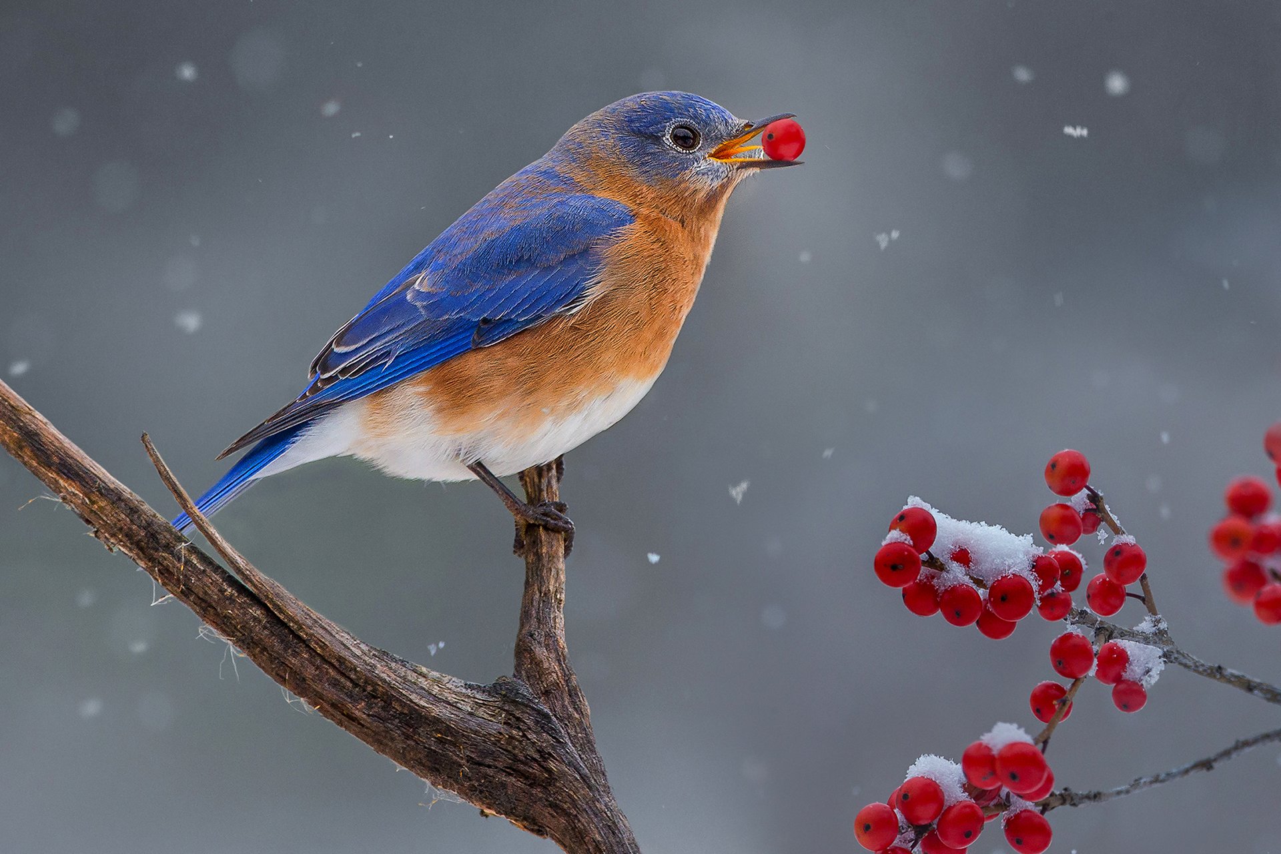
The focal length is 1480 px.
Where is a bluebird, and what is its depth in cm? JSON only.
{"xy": [523, 313], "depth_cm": 31.3}
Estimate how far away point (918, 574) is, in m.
0.20
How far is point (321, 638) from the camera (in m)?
0.26
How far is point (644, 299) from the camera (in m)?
0.32
